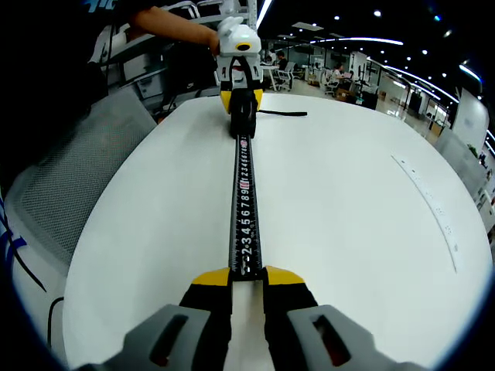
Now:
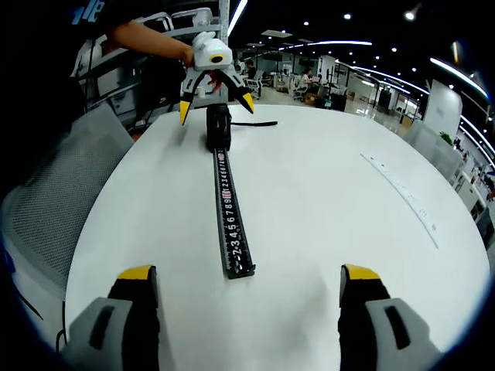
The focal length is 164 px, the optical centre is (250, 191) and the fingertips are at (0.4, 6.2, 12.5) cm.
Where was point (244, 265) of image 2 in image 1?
[252, 267]
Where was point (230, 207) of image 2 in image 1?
[247, 199]
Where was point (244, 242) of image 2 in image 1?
[256, 240]
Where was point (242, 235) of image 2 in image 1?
[256, 232]
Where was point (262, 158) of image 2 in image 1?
[288, 149]
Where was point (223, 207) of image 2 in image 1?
[238, 198]
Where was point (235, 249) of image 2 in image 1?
[245, 247]
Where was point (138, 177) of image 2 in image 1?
[155, 161]
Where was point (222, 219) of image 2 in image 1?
[235, 212]
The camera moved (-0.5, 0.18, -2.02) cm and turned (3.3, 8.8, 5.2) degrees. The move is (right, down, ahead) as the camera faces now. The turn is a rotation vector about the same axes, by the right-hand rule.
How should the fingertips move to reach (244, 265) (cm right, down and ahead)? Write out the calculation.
Same point in image 1: (252, 267)
Lens distortion: small
Corrected for the turn = (252, 267) rotated by (-3.3, -8.8, -5.2) degrees = (234, 280)
Disparity in y = 280 - 265 = 15 px
Pixels from centre = 280 - 191 = 89 px
Depth = (focal length * move down - pixels from centre * move ahead) / disparity = (164 * 0.18 - 89 * (-2.02)) / 15 = (29.52 - (-179.78)) / 15 = 209.3 / 15 = 14.0 cm
Right of the camera ≈ -0.6 cm
Down from the camera ≈ 6.8 cm
Offset = (right, down, depth) - fingertips = (-0.6, 6.8, 14.0) - (0.4, 6.2, 12.5) = (-1.0, 0.6, 1.5) cm
Would closing now pinch that exact spot? maybe
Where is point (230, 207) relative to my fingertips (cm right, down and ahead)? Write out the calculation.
Same point in image 1: (247, 199)
Lens distortion: small
Corrected for the turn = (247, 199) rotated by (-3.3, -8.8, -5.2) degrees = (223, 210)
Disparity in x = 223 - 230 = -7 px, too small to triangulate
Depth by eye ≈ 18.8 cm
Right of the camera = (x - centre x) * depth / focal length = (230 - 250) * 18.8 / 164 = -2.3 cm
Down from the camera = (y - centre y) * depth / focal length = (207 - 191) * 18.8 / 164 = 1.8 cm
Offset = (right, down, depth) - fingertips = (-2.3, 1.8, 18.8) - (0.4, 6.2, 12.5) = (-2.7, -4.4, 6.3) cm
Would closing now pinch that exact spot? no
